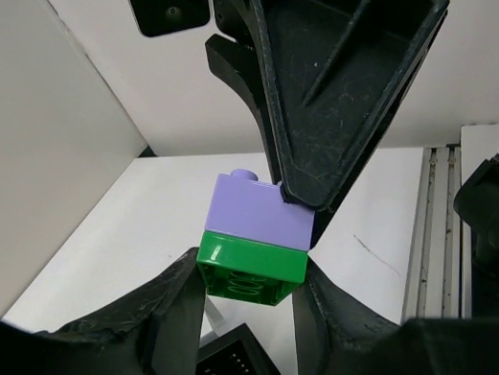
From the lens, the green lego at column 241, row 269 is about 4in away.
The distance between the camera and the purple lego at column 248, row 208 comes out to 4in.
